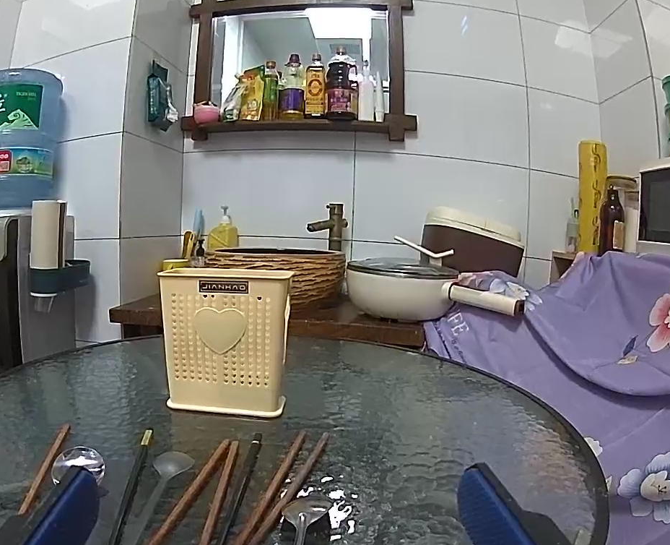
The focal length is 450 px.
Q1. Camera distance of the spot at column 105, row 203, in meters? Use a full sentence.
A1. From where the picture was taken, the spot at column 105, row 203 is about 1.099 meters away.

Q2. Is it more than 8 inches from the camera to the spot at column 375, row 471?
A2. Yes.

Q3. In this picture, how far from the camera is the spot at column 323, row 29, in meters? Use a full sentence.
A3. The camera is separated from the spot at column 323, row 29 by 1.414 meters.

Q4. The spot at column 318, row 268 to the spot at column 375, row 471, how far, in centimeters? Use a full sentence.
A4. A string stretched from the spot at column 318, row 268 to the spot at column 375, row 471 would measure 75.7 centimeters.

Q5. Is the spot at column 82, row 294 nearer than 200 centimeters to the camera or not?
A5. Yes.

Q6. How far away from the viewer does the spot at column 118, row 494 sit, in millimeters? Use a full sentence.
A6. The range from the camera to the spot at column 118, row 494 is 286 millimeters.

